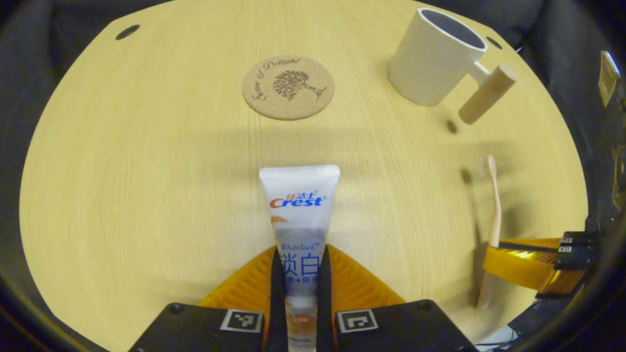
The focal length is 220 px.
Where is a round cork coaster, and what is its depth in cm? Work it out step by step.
Position in the image: (287, 84)
Opposite edges: (242, 87), (334, 87)
Span in pixels = 334 − 242 = 92 px
True span ≈ 10.2 cm
Depth = focal length × true span / span in pixels = 220 × 10.2 / 92 = 24.4 cm
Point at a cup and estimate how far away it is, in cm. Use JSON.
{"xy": [440, 49], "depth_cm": 16.4}
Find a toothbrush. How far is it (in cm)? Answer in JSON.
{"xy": [490, 158], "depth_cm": 16.7}
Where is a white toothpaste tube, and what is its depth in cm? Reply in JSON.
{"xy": [299, 186], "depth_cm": 11.6}
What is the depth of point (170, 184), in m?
0.186
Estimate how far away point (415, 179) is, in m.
0.202
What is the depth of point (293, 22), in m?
0.305
